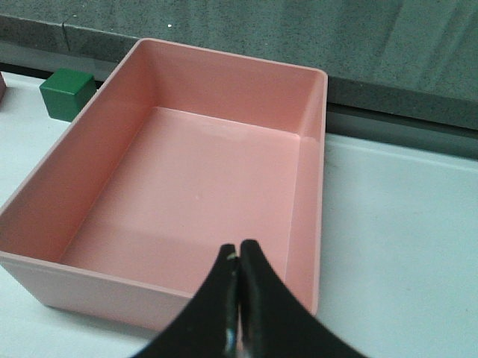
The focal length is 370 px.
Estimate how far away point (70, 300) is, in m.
0.301
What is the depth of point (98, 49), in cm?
50.4
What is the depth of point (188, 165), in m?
0.461
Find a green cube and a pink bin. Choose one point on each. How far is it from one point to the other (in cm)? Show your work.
Green cube: at (69, 89), depth ≈ 46.8 cm
Pink bin: at (193, 154), depth ≈ 47.5 cm
Gap in the image plane ≈ 17.6 cm
Depth gap = 47.5 − 46.8 = 0.7 cm
Straight-line distance = √(gap in the image plane² + depth gap²) = √(17.6² + 0.7²) = 17.6 cm
